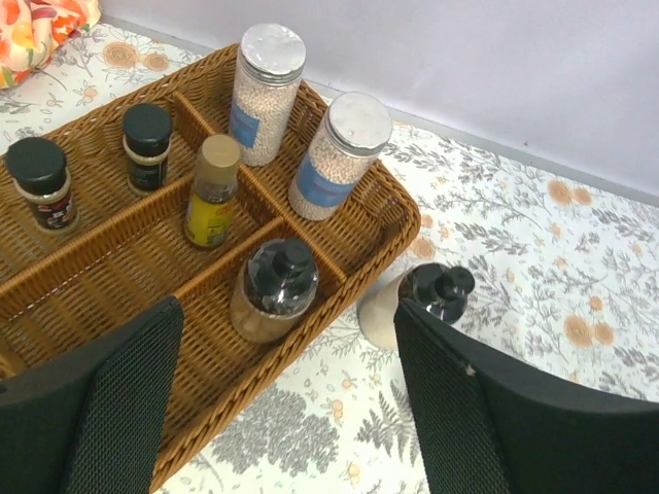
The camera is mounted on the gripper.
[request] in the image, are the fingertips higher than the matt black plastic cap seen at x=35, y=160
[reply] No.
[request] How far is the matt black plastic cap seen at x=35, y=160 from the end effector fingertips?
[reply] My estimate: 28.0cm.
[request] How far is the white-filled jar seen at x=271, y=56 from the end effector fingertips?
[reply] My estimate: 28.8cm.
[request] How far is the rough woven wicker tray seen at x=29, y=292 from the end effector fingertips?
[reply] My estimate: 31.1cm.
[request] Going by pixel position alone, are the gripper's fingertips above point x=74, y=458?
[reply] Yes.
